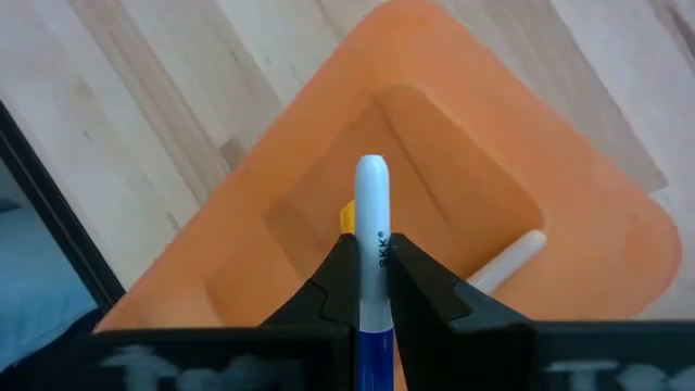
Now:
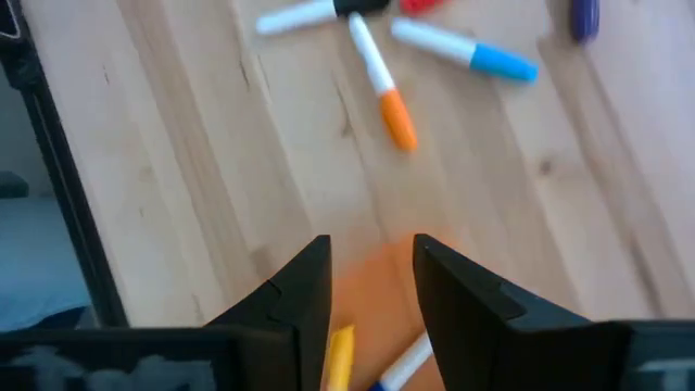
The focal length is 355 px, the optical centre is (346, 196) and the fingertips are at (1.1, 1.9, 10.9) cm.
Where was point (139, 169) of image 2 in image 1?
[71, 85]
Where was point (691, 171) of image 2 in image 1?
out of view
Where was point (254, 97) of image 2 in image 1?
out of view
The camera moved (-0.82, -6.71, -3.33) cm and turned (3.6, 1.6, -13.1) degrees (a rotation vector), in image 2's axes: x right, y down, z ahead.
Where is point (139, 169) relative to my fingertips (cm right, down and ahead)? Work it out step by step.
Same point in image 1: (71, 85)
Lens distortion: small
With the camera's turn undone = (71, 85) rotated by (-3.6, -1.6, 13.1) degrees = (92, 47)
Shift in y = 47 − 169 = -122 px
Pixels from centre = 47 − 196 = -149 px
Depth = (focal length × move down − pixels from centre × move ahead) ÷ shift = (355 × (-6.71) − (-149) × (-3.33)) ÷ (-122) = (-2382.05 − 496.17) ÷ (-122) = -2878.22 ÷ (-122) = 23.6 cm
Right of the camera = (x − centre x) × depth ÷ focal length = (139 − 346) × 23.6 ÷ 355 = -13.8 cm
Down from the camera = (y − centre y) × depth ÷ focal length = (169 − 196) × 23.6 ÷ 355 = -1.8 cm
Offset = (right, down, depth) − fingertips = (-13.8, -1.8, 23.6) − (1.1, 1.9, 10.9) = (-14.9, -3.7, 12.7) cm
If I closed now, would that point be between the fingertips? no
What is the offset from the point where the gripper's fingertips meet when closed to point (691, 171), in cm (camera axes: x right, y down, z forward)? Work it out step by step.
Same point in image 1: out of view, so can't triangulate
Depth ≈ 19.7 cm
Right of the camera ≈ 19.4 cm
Down from the camera ≈ -1.4 cm
Offset = (right, down, depth) − fingertips = (19.4, -1.4, 19.7) − (1.1, 1.9, 10.9) = (18.3, -3.3, 8.8) cm
If I closed now, would that point be between the fingertips? no
